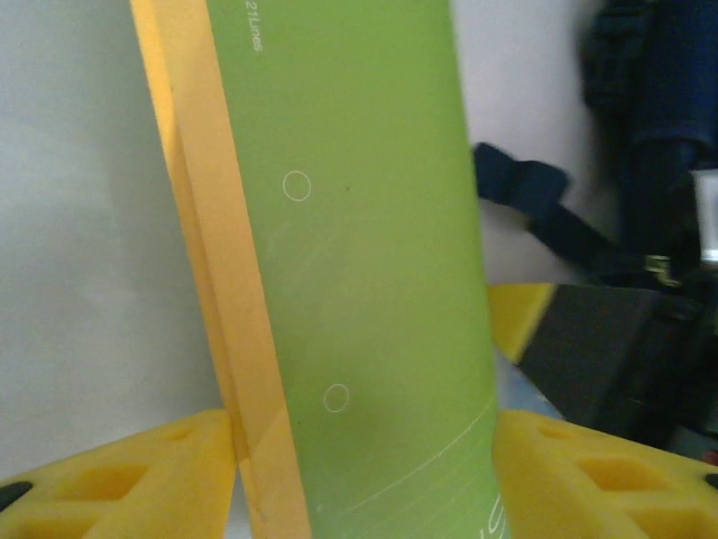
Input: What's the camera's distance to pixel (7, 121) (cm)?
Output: 10.7 cm from the camera.
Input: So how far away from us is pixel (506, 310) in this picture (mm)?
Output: Depth: 182 mm.
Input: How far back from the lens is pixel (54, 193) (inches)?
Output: Roughly 4.5 in from the viewpoint.
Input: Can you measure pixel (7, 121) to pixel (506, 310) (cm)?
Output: About 17.3 cm apart.
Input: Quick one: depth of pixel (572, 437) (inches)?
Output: Roughly 3.0 in.
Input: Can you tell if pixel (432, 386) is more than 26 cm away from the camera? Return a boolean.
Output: False
